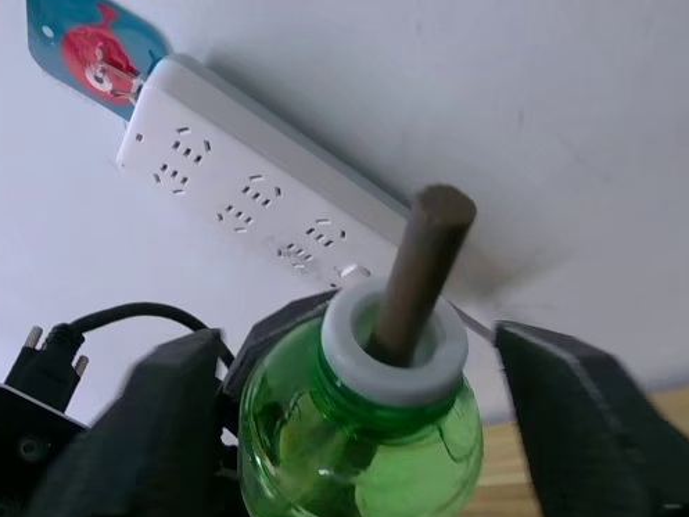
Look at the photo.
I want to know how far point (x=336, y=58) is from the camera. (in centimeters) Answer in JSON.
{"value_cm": 26.4}
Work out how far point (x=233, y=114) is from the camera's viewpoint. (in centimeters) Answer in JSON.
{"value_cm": 27.2}
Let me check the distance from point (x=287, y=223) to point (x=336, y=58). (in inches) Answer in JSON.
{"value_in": 3.6}
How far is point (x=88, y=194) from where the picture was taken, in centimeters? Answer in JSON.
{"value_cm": 40.2}
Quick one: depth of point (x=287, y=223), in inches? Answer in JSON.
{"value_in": 12.1}
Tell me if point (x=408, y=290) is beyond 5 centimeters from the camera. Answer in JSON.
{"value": true}
